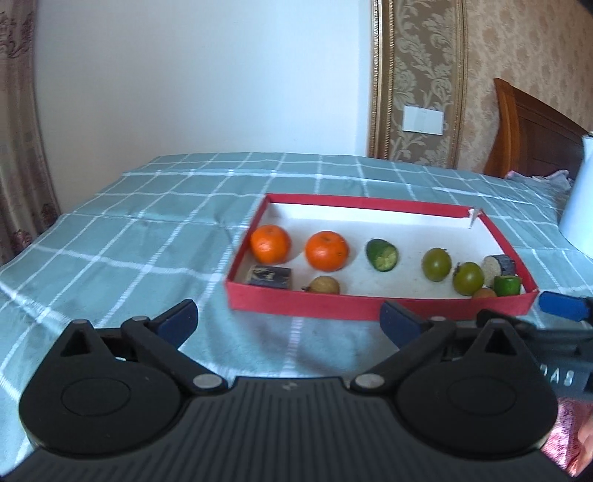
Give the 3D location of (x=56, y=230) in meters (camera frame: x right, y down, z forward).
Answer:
(-0.413, -0.008, 0.363)

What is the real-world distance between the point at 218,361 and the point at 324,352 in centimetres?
8.2

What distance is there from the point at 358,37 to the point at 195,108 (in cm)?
59.9

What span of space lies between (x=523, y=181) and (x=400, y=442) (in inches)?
48.85

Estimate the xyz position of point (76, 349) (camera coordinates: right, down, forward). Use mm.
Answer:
(-73, 39, 68)

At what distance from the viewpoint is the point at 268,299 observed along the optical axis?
0.222 meters

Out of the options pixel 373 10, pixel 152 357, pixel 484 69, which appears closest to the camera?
pixel 152 357

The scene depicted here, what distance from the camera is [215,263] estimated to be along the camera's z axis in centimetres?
29.8

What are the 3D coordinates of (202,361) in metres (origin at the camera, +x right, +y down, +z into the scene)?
(-0.066, 0.097, 0.189)

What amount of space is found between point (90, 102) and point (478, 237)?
1145 millimetres

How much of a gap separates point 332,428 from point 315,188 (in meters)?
0.462

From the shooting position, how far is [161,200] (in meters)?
0.444

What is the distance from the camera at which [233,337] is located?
0.212 m

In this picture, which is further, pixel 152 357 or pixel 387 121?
pixel 387 121

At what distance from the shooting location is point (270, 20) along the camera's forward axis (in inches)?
27.02

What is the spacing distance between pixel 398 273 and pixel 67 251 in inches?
17.52

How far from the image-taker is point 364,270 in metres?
0.285

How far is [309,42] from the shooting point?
0.738m

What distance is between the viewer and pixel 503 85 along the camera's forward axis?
0.780 metres

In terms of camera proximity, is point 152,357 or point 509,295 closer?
point 152,357

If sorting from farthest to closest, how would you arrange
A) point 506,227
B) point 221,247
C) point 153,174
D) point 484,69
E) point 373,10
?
1. point 484,69
2. point 373,10
3. point 153,174
4. point 506,227
5. point 221,247

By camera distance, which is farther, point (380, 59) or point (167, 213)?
point (380, 59)

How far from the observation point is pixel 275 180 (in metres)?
0.520
